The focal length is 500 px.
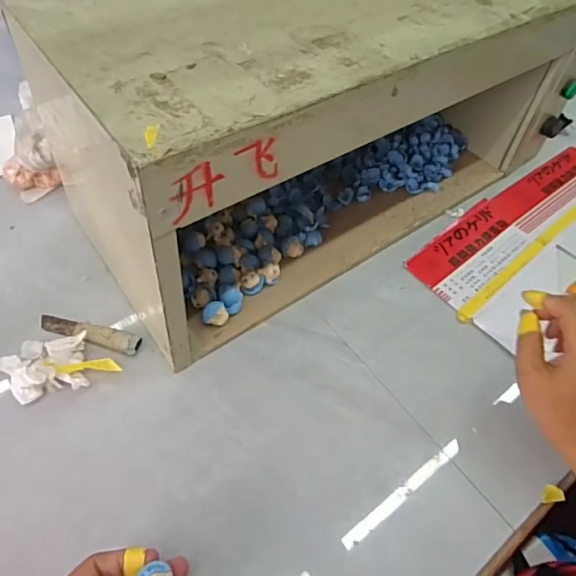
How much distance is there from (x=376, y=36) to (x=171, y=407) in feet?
1.351

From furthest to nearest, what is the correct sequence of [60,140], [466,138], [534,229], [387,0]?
[466,138]
[534,229]
[60,140]
[387,0]

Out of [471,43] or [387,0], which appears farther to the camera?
[387,0]

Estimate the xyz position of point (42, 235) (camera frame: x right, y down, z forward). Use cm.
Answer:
(-31.3, -7.0, 63.1)

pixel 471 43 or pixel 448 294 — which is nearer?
pixel 471 43

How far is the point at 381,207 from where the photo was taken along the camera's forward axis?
27.05 inches

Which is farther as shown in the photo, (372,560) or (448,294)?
(448,294)

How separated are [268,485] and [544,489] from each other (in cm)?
26.1

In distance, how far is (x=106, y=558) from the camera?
40.2cm

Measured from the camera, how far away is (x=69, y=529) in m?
0.453

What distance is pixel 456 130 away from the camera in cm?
77.3

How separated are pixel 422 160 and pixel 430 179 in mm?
35

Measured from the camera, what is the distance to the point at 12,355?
521mm

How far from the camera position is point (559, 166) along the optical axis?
30.17 inches

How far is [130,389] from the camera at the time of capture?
52.0 centimetres

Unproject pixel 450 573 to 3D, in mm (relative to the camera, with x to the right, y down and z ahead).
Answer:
(138, 239, 456)

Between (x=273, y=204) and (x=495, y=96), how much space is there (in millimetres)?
370

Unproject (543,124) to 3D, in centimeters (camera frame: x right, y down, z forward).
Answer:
(37.9, -24.6, 71.3)

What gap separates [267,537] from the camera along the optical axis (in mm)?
454

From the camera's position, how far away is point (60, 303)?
1.884 ft

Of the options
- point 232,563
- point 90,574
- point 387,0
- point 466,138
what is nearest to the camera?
point 90,574

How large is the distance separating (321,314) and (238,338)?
10.1cm

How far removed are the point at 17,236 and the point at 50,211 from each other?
0.171 ft
